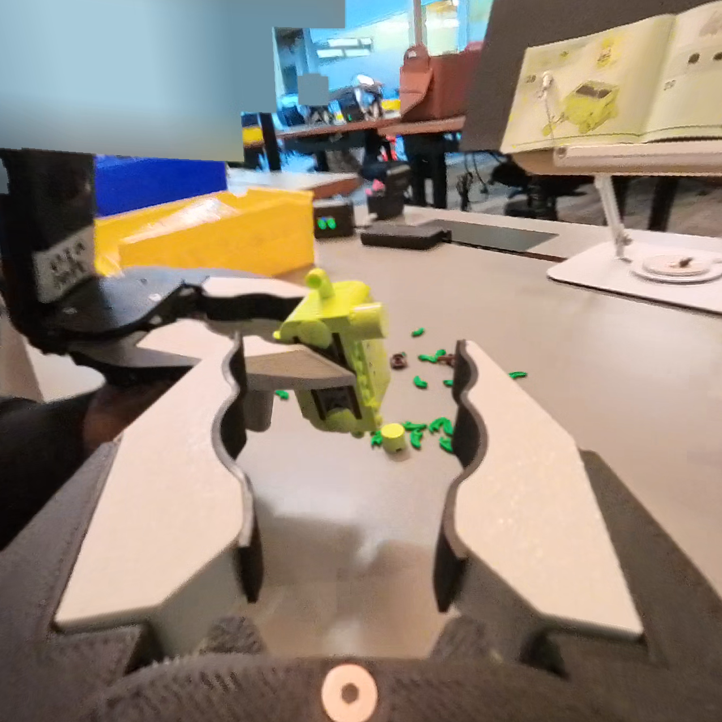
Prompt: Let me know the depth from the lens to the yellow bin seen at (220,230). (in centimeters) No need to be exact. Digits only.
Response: 60

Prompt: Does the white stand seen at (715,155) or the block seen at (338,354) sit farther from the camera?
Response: white stand

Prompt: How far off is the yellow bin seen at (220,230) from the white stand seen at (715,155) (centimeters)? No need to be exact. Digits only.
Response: 52

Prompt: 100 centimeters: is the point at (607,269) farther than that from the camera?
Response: No

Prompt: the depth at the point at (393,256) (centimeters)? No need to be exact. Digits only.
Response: 71

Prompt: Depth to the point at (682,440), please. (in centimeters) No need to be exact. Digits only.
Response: 29

